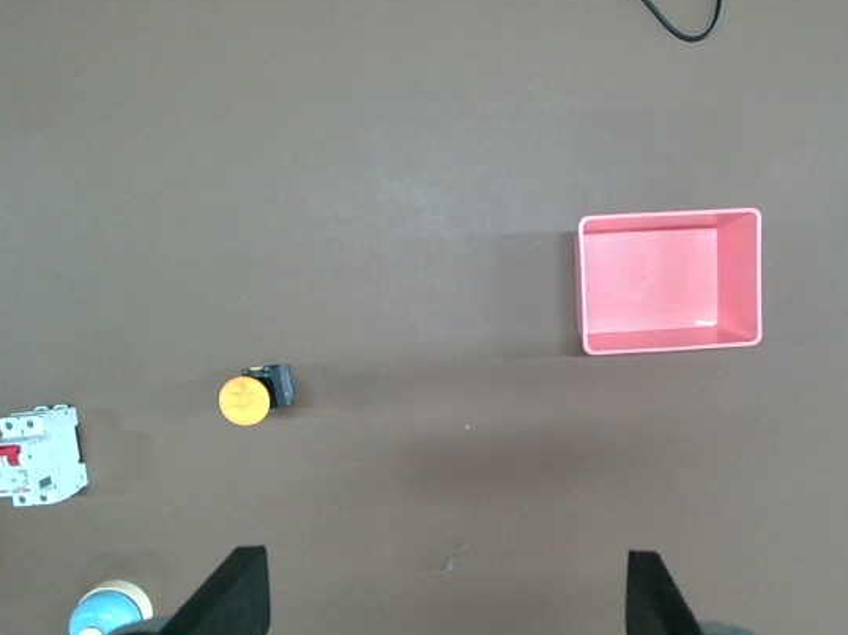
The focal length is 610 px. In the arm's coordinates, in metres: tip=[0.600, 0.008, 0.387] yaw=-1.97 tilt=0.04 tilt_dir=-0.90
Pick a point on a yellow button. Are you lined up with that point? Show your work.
Yellow button: pixel (243, 401)
Where the gripper would land: (470, 374)
Error right in the picture ~ -0.174 m
Error up in the picture ~ -0.007 m
Picture right, in the arm's axes = (cos(yaw), sin(yaw)) = (cos(-1.97), sin(-1.97)) = (-0.389, -0.921)
Picture up, in the arm's axes = (-sin(yaw), cos(yaw)) = (0.921, -0.389)
Move = error right * picture right + error up * picture up = -0.174 * (-0.389, -0.921) + (-0.007) * (0.921, -0.389) = (0.061, 0.163) m
Target = tip + move = (0.600, 0.008) + (0.061, 0.163) = (0.661, 0.171) m
Distance to move = sqrt(0.061**2 + 0.163**2) = 0.174 m
Lined up (within 0.02 m)? 0.174 >= 0.02, so no
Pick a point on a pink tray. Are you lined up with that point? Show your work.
Pink tray: pixel (667, 279)
Where the gripper would land: (470, 374)
Error right in the picture ~ 0.177 m
Error up in the picture ~ 0.084 m
Picture right, in the arm's axes = (cos(yaw), sin(yaw)) = (cos(-1.97), sin(-1.97)) = (-0.389, -0.921)
Picture up, in the arm's axes = (-sin(yaw), cos(yaw)) = (0.921, -0.389)
Move = error right * picture right + error up * picture up = 0.177 * (-0.389, -0.921) + 0.084 * (0.921, -0.389) = (0.009, -0.196) m
Target = tip + move = (0.600, 0.008) + (0.009, -0.196) = (0.609, -0.188) m
Distance to move = sqrt(0.009**2 + (-0.196)**2) = 0.196 m
Lined up (within 0.02 m)? 0.196 >= 0.02, so no
